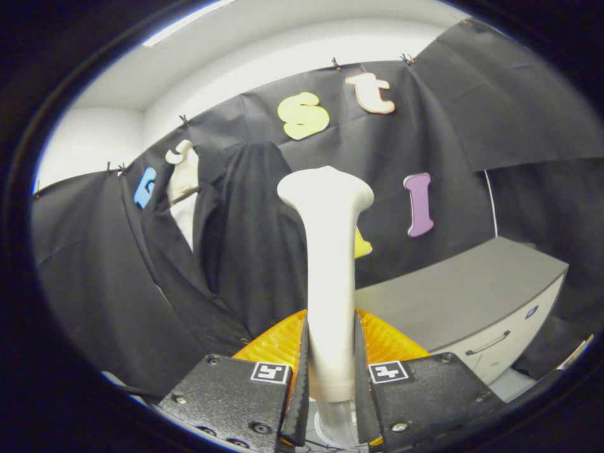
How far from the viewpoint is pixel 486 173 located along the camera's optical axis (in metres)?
0.56

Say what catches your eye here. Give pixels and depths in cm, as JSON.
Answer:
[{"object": "dark garment", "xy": [246, 251], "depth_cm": 34.5}, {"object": "grey cabinet", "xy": [460, 295], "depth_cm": 30.9}, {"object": "white garment steamer", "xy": [330, 264], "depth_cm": 13.1}]

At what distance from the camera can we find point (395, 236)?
77.0 centimetres

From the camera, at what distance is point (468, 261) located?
16.40 inches

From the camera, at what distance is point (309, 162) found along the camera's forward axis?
0.76 m

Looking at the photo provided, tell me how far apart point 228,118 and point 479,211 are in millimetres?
1261

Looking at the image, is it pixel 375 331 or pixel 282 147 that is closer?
pixel 375 331

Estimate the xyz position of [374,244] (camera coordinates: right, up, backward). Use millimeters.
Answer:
(289, -84, -781)

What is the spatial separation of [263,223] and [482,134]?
806mm

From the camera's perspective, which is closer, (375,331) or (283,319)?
(375,331)

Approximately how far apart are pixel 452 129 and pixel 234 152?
836 millimetres

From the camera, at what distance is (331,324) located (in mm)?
107

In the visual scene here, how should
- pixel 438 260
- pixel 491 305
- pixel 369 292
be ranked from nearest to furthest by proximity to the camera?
1. pixel 491 305
2. pixel 369 292
3. pixel 438 260

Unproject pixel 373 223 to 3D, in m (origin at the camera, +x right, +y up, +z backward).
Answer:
(0.280, 0.013, -0.767)

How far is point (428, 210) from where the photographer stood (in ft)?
2.40

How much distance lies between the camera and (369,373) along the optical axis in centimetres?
5.6

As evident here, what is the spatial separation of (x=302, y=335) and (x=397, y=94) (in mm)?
997

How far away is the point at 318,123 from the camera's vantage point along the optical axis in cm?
72.6
